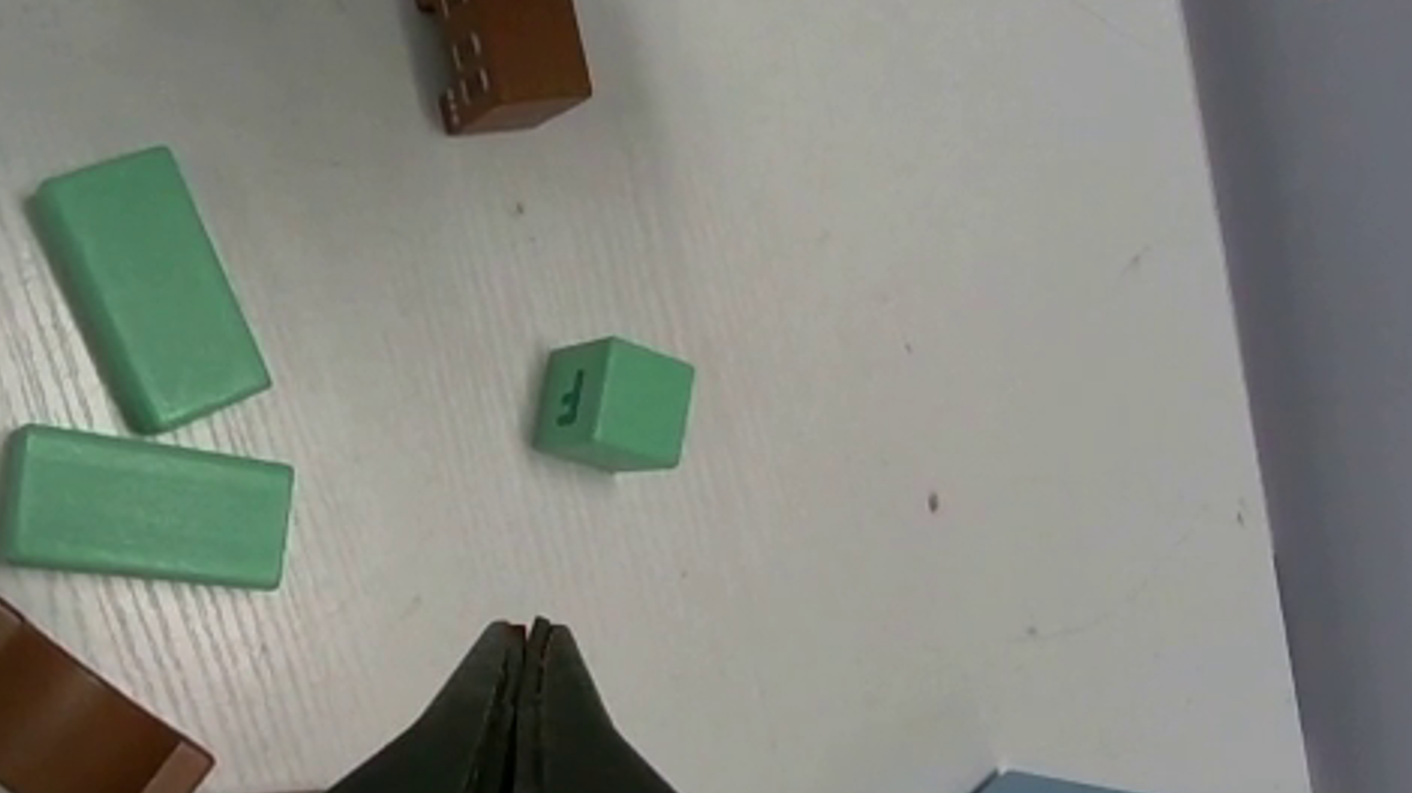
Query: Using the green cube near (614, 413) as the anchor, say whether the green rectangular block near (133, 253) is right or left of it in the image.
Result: left
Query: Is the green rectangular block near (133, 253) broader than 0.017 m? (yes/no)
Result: Yes.
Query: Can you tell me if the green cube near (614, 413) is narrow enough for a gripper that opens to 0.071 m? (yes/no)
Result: Yes.
